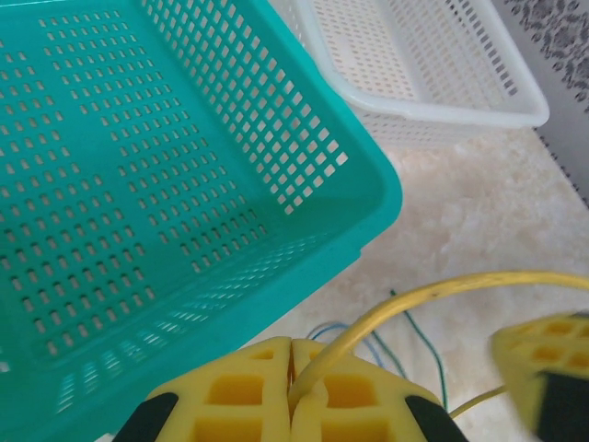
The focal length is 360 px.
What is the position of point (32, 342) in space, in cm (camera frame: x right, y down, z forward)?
(-15.0, 6.9, 21.0)

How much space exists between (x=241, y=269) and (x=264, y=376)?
0.194 m

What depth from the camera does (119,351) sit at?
196 millimetres

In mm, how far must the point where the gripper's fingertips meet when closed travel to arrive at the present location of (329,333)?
200

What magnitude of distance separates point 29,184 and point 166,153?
0.313 ft

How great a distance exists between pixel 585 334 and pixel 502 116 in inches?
8.35

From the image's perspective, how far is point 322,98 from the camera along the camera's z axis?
0.782 feet

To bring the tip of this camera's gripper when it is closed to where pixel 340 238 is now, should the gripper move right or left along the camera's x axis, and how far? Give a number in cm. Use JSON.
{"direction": "right", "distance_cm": 2.7}

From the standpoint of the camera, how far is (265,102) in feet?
0.908

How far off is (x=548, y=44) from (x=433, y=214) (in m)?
0.412

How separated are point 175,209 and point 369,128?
176mm

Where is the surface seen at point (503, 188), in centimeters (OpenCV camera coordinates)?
(27.0, -4.5, 45.0)

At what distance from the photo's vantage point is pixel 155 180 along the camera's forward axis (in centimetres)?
28.0

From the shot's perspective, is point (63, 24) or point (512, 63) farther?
point (512, 63)

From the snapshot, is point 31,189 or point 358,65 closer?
point 31,189

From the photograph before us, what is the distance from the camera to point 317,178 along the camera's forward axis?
0.875 ft

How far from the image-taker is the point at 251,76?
0.889ft

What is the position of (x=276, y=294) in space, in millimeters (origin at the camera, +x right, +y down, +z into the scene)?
(-6, 33, 170)

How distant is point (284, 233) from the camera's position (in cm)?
29.5

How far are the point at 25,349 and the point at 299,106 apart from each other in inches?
8.89

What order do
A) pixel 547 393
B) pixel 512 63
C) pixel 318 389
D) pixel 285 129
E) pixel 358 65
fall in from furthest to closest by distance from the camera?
pixel 358 65
pixel 512 63
pixel 285 129
pixel 547 393
pixel 318 389

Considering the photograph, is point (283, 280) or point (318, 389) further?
point (283, 280)

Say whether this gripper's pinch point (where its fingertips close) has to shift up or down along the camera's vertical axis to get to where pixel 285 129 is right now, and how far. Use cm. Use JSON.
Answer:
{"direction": "up", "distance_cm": 10.4}

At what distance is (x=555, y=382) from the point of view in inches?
5.30

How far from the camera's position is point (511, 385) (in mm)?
156

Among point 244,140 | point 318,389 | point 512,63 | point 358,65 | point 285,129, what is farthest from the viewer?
point 358,65

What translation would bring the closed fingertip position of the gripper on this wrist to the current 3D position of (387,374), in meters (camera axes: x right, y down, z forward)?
(0.019, -0.004, -0.022)
